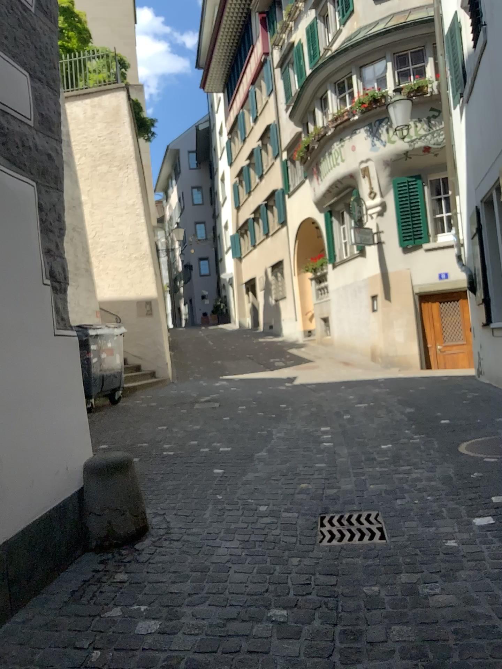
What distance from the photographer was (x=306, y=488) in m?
3.95

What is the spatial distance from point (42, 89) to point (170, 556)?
2674 millimetres

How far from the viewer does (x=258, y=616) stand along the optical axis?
7.63 feet

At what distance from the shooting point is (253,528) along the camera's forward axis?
329cm

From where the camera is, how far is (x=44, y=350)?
9.77 ft

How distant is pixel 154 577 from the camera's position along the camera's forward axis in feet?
8.95

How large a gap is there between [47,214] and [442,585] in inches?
107

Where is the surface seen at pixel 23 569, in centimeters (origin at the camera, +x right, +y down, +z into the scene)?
(-105, 109, 259)

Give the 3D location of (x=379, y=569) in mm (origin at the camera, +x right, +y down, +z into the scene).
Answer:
(600, 1120, 2662)

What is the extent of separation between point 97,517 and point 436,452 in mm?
2785

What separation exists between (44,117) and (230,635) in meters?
2.81

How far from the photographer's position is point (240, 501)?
3754 millimetres

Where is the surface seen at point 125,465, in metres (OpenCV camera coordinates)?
(-0.74, 0.77, 3.29)

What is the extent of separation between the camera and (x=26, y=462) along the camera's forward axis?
271 cm

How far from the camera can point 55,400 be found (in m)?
3.05

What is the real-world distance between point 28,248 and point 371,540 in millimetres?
2363

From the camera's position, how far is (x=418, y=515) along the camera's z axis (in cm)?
333
